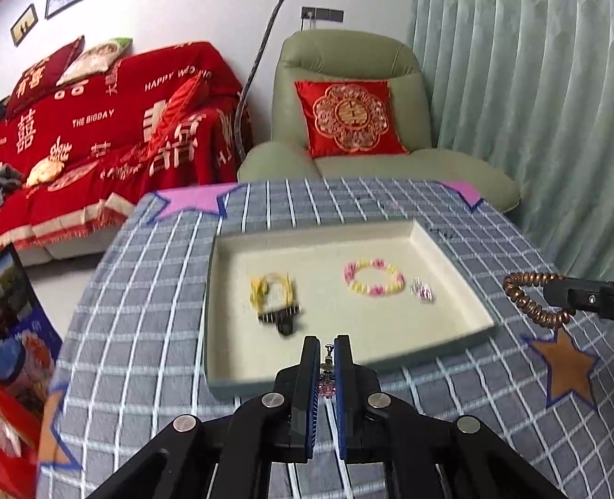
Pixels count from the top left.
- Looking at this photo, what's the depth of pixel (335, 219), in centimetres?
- 45.4 centimetres.
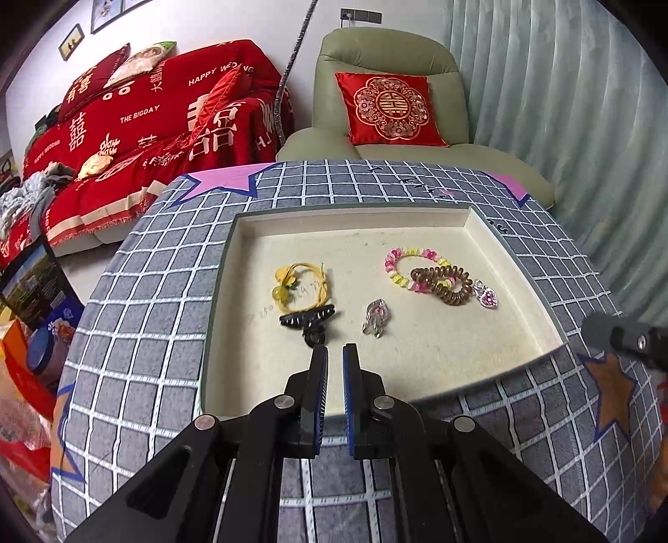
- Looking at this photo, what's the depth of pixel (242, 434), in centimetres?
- 6.7 centimetres.
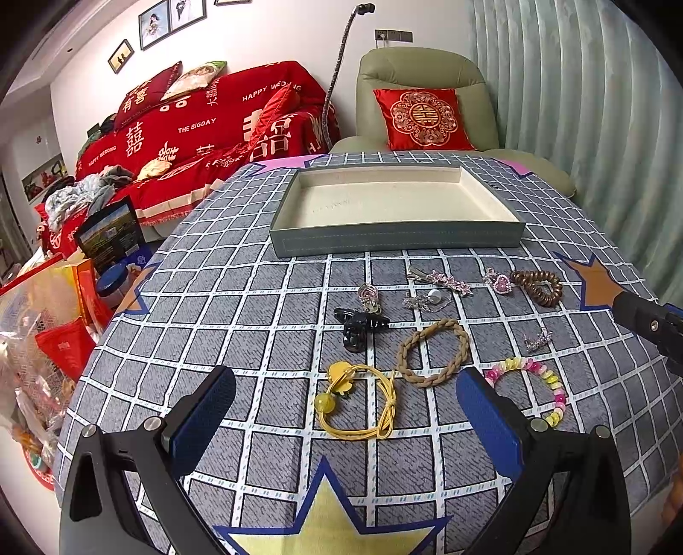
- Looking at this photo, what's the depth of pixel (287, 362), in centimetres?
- 18.5 centimetres.
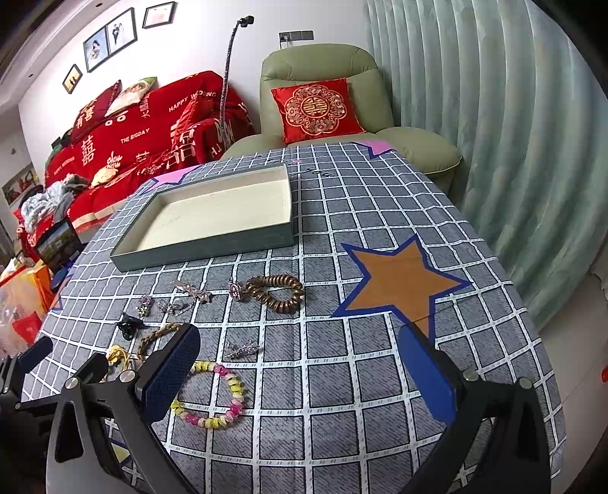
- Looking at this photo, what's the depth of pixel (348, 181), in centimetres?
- 40.6 centimetres.
